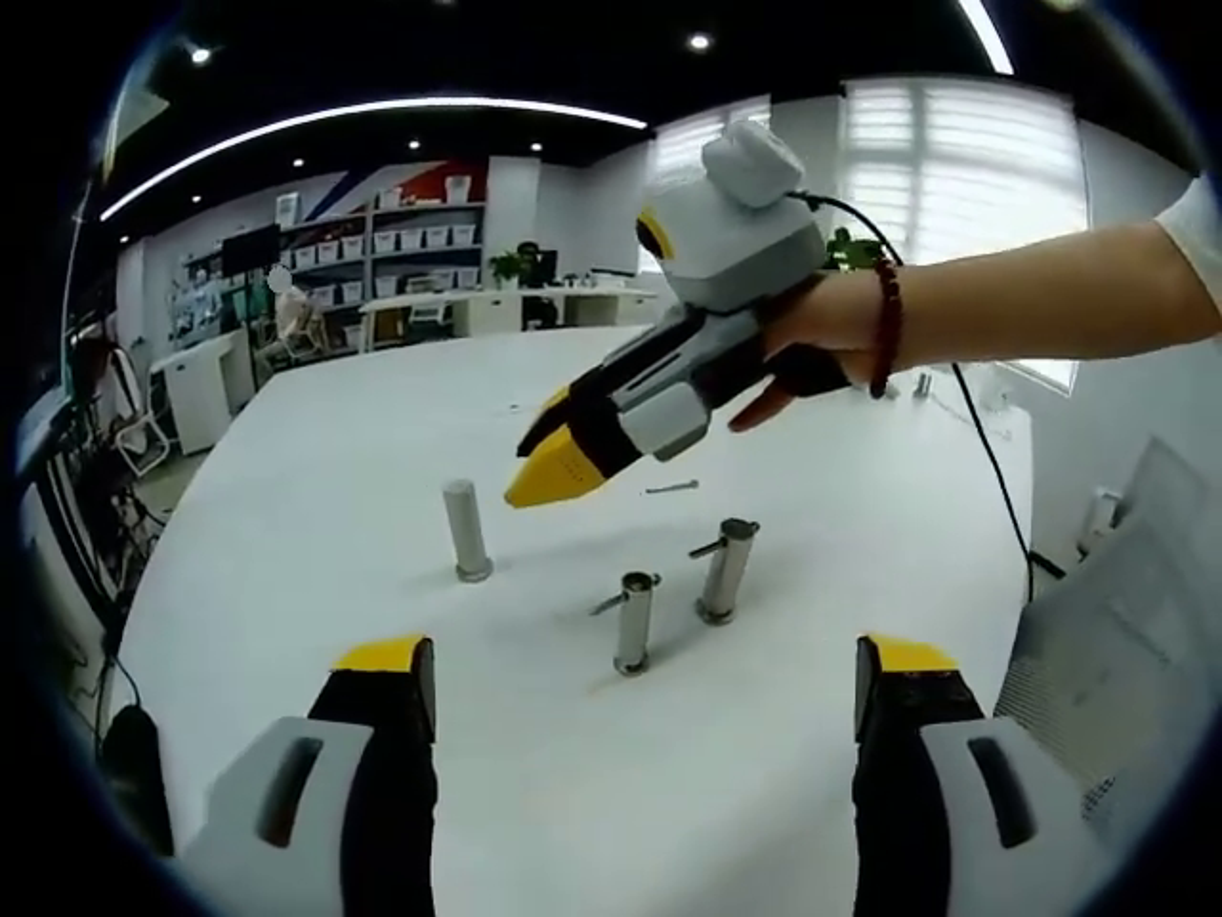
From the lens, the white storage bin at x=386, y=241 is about 362.6 centimetres away.
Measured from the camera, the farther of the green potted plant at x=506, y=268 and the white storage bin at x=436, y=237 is the white storage bin.
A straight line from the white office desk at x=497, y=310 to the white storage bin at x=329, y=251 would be 309.3 centimetres long.
